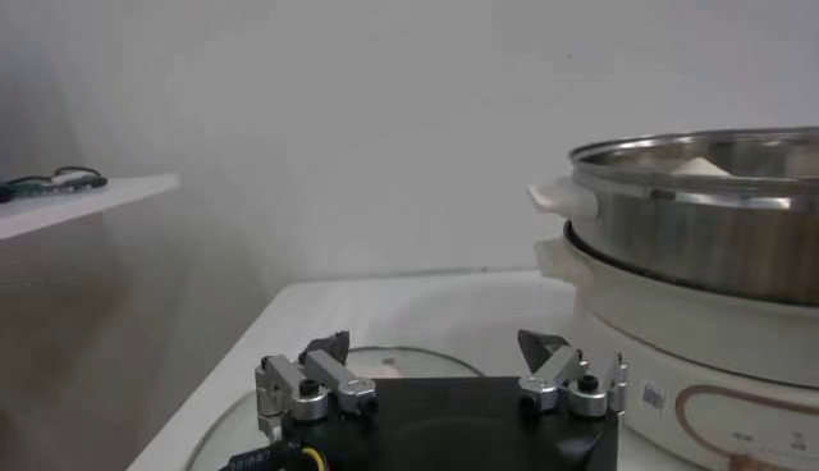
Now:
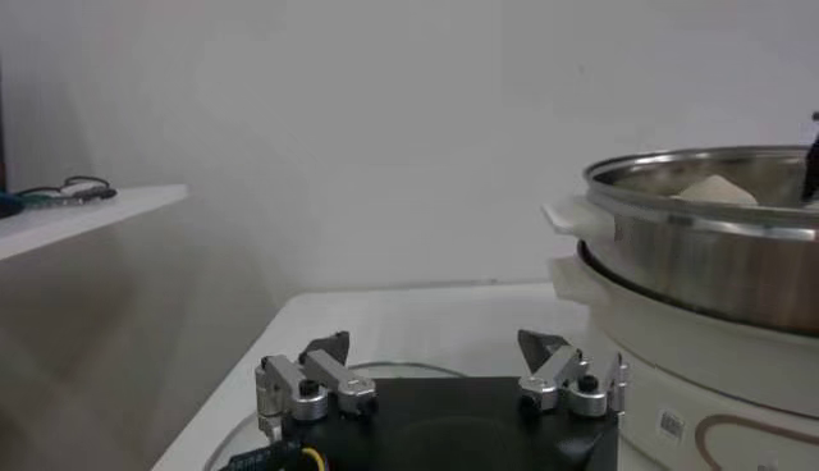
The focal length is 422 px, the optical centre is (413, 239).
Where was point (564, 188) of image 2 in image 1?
[549, 174]
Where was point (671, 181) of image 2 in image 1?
[654, 165]
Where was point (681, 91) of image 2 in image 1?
[668, 78]
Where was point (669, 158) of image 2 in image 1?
[653, 142]
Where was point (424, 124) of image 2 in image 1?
[414, 113]
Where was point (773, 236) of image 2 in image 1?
[751, 206]
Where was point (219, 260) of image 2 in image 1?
[211, 251]
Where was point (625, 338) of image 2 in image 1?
[608, 314]
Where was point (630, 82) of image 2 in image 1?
[618, 70]
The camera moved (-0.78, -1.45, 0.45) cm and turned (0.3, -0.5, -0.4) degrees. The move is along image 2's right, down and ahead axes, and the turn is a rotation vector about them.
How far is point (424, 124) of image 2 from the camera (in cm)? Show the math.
Same point in image 1: (414, 113)
Lens distortion: small
Without the rotation = (414, 113) rotated by (-0.3, 0.5, 0.4) degrees = (419, 115)
Disparity in y = 115 − 124 = -9 px, too small to triangulate
Depth by eye ≈ 63.7 cm
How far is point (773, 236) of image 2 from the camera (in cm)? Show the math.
Same point in image 1: (751, 206)
Lens distortion: small
Without the rotation = (751, 206) rotated by (-0.3, 0.5, 0.4) degrees = (757, 210)
Disparity in y = 210 − 236 = -26 px
Pixels from centre = 210 − 239 = -29 px
Depth = (focal length × move down − pixels from centre × move ahead) / disparity = (422 × (-1.45) − (-29) × 0.45) / (-26) = (-611.9 − (-13.05)) / (-26) = -598.85 / (-26) = 23.0 cm
